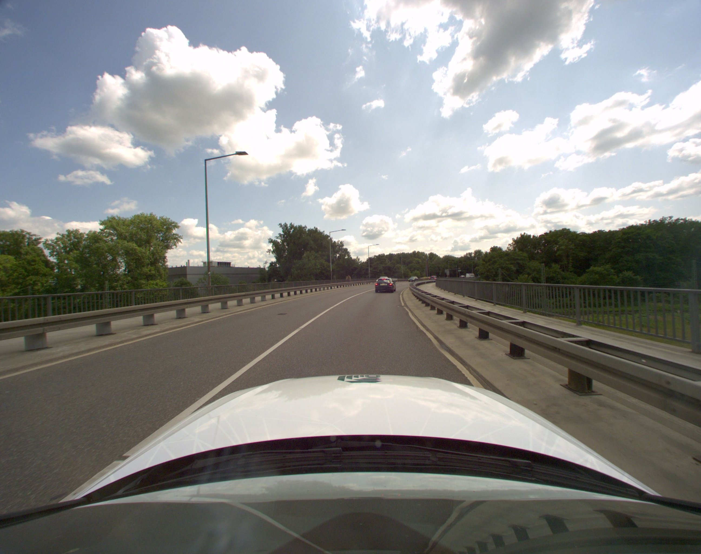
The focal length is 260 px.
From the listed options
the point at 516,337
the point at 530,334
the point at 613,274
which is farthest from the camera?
the point at 613,274

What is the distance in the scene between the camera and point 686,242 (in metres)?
77.0

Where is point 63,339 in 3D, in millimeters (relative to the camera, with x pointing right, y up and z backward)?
(-6944, -1507, -6236)

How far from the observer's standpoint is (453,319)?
8.33 metres

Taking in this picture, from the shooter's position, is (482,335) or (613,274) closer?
(482,335)

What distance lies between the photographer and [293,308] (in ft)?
42.2

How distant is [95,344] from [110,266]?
3849 inches

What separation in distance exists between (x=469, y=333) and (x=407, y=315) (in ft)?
13.5

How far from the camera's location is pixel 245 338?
21.9ft

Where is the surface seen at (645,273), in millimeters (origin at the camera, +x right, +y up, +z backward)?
(79464, 586, -71755)

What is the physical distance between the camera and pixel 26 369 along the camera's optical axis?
4426 mm

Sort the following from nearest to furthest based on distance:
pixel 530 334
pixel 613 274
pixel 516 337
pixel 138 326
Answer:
pixel 516 337
pixel 530 334
pixel 138 326
pixel 613 274

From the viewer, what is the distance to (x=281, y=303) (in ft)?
48.9

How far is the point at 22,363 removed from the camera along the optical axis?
180 inches

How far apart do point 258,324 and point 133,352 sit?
327 centimetres

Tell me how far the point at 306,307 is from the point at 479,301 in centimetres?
871

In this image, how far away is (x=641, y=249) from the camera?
236 feet

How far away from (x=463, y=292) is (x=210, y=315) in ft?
44.6

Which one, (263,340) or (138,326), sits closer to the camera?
(263,340)

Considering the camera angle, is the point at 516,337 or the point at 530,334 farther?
the point at 530,334

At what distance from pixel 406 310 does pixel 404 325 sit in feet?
11.0

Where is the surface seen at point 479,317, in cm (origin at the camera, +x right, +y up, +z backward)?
(243, -81, -515)

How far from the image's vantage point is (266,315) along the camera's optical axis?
1059 centimetres
